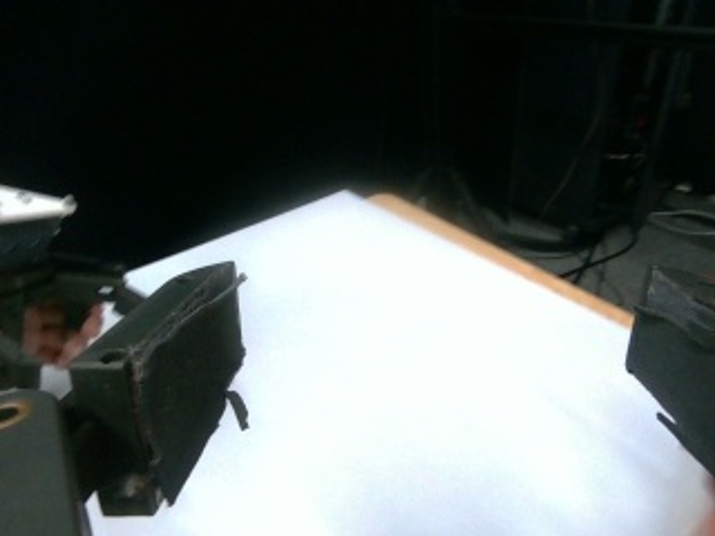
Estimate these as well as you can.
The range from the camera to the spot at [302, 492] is 35.2 centimeters.
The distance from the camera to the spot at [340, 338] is 49.1 centimeters.
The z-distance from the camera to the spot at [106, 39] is 105.6 centimeters.
